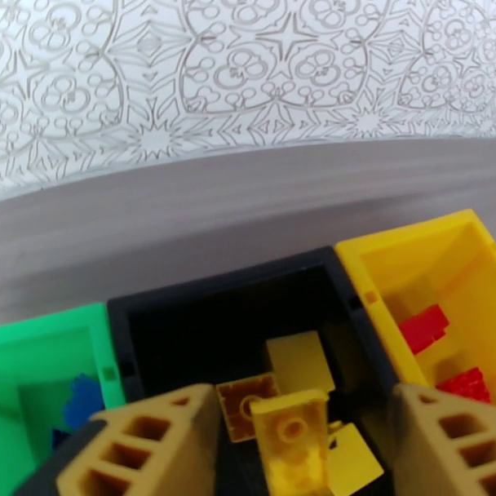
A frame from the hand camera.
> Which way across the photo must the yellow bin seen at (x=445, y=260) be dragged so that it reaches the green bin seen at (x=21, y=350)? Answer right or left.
Left
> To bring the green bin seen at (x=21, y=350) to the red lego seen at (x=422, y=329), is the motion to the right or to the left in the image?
Right
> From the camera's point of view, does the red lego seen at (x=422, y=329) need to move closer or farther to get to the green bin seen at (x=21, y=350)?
Closer
